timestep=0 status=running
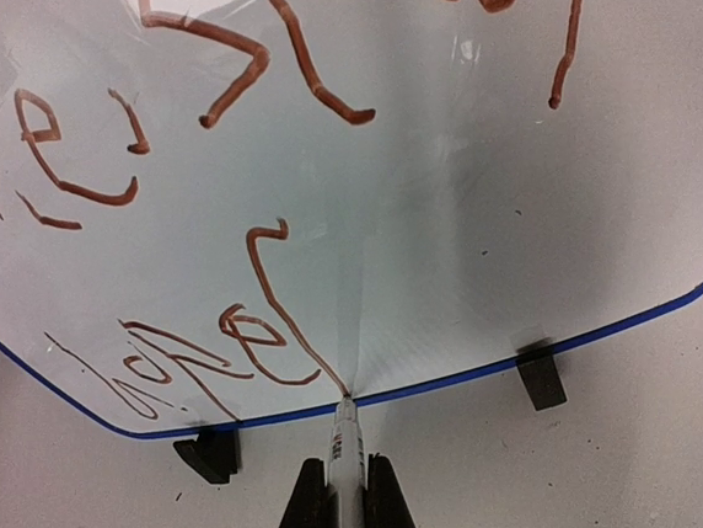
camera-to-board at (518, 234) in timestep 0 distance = 0.105 m
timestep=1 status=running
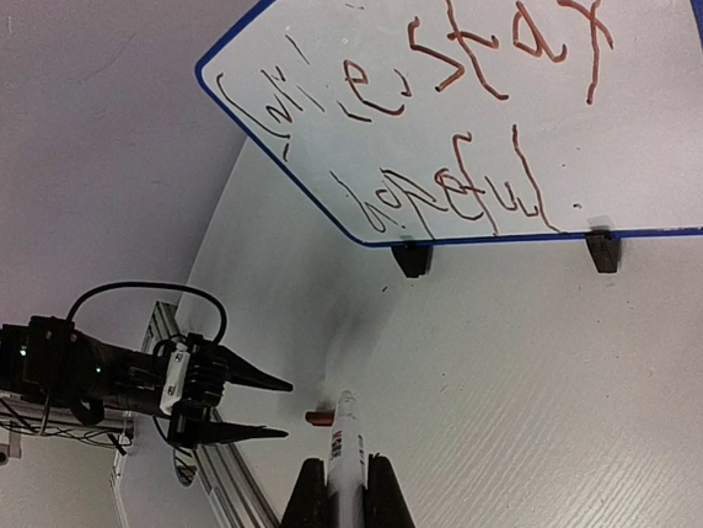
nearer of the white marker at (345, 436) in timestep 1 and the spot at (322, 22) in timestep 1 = The white marker at (345, 436) in timestep 1
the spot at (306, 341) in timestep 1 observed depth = 0.441 m
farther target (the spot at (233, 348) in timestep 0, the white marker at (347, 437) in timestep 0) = The spot at (233, 348) in timestep 0
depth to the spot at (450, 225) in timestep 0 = 0.104 m
